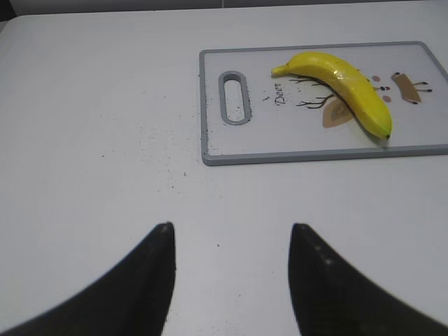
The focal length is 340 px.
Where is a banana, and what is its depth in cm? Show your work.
Location: (334, 71)
Opposite edges: (292, 58), (391, 116)
Span in the image = √((391 - 292)² + (116 - 58)²) = 115 px
Actual span ≈ 15.8 cm
Distance = focal length × actual span / span in the image = 340 × 15.8 / 115 = 46.7 cm
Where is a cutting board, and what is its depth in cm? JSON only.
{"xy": [285, 119], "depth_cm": 45.1}
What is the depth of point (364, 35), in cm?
56.6
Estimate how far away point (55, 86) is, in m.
0.515
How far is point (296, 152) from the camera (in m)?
0.415
